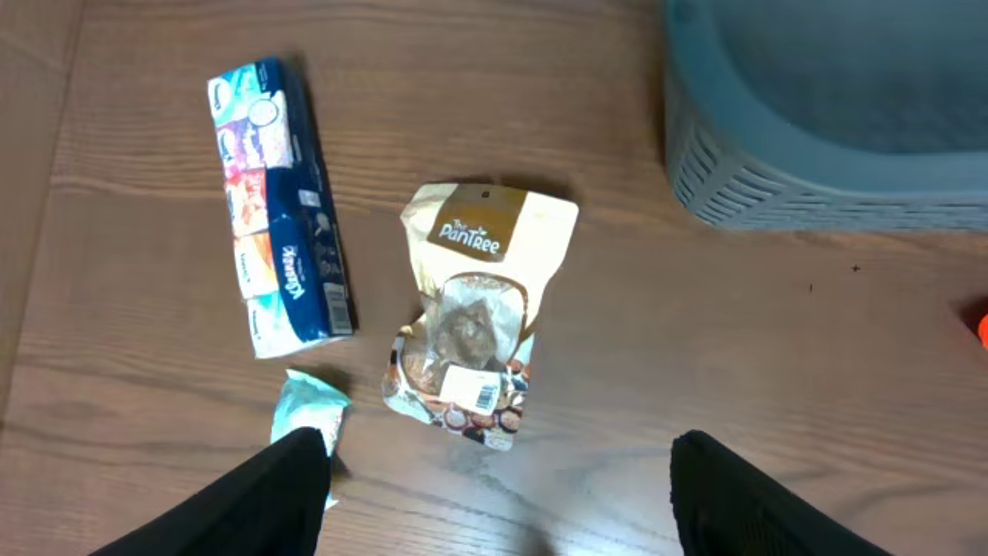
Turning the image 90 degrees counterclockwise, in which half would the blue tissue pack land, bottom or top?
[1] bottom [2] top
1
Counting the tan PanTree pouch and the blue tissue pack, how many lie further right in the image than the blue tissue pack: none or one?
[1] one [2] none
1
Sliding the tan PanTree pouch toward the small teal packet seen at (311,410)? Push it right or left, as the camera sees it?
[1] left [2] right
1
